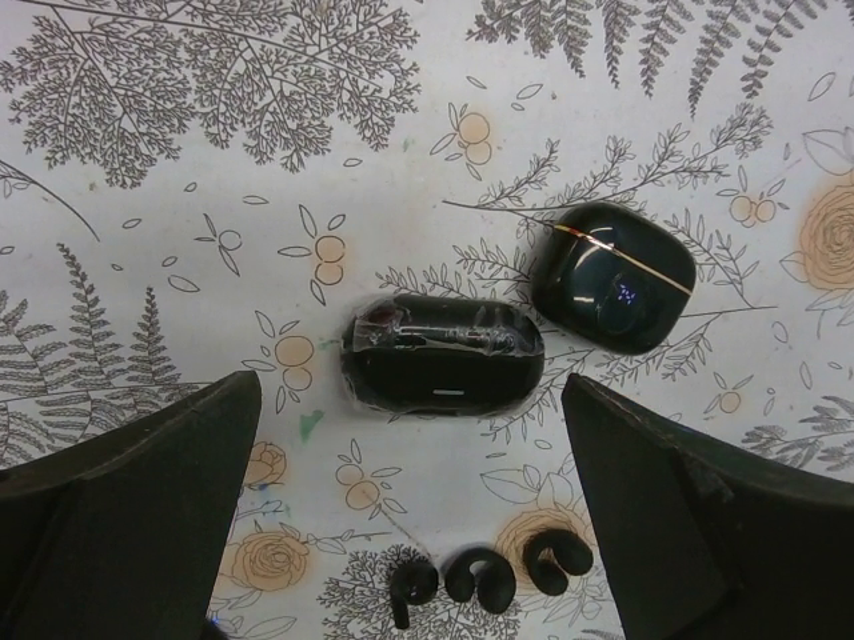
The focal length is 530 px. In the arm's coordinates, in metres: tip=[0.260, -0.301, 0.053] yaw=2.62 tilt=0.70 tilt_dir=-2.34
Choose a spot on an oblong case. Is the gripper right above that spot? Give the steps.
Oblong case: at (443, 356)
Going straight down, the gripper lands at: (405, 377)
Error right in the picture ≈ 0.012 m
Error up in the picture ≈ 0.007 m
Picture right, in the arm's axes = (cos(yaw), sin(yaw)) = (cos(2.62), sin(2.62)) = (-0.867, 0.498)
Picture up, in the arm's axes = (-sin(yaw), cos(yaw)) = (-0.498, -0.867)
Move = error right × picture right + error up × picture up = 0.012 × (-0.867, 0.498) + 0.007 × (-0.498, -0.867) = (-0.014, 0.000) m
Goal = tip + move = (0.260, -0.301) + (-0.014, 0.000) = (0.246, -0.301) m
Distance to move = √((-0.014)² + 0.000²) = 0.014 m
Lined up (within 0.02 m)? 0.014 < 0.02, so yes
